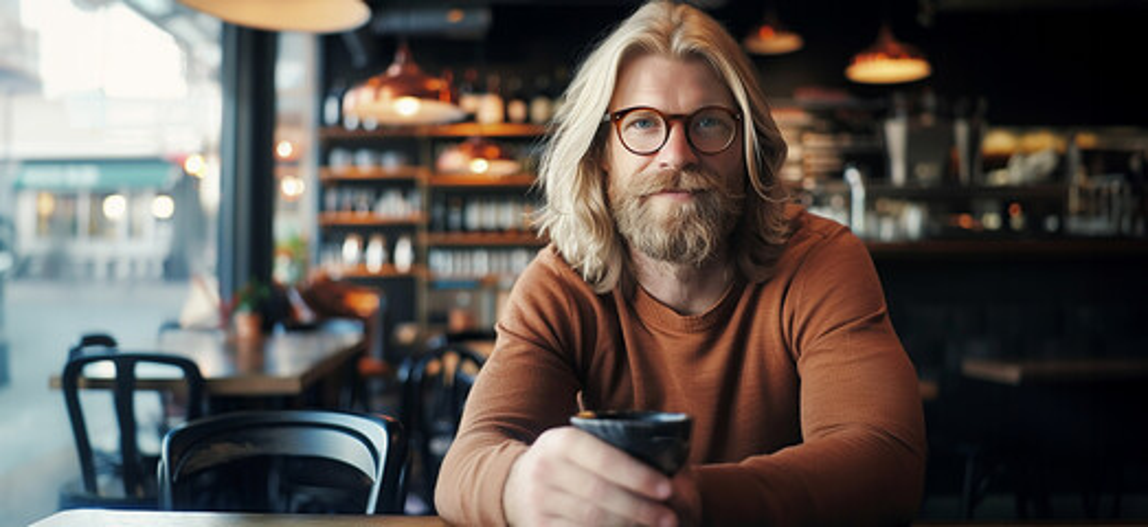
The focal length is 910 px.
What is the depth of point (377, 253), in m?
8.516
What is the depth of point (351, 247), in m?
8.508
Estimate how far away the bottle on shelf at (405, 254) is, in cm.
850.8
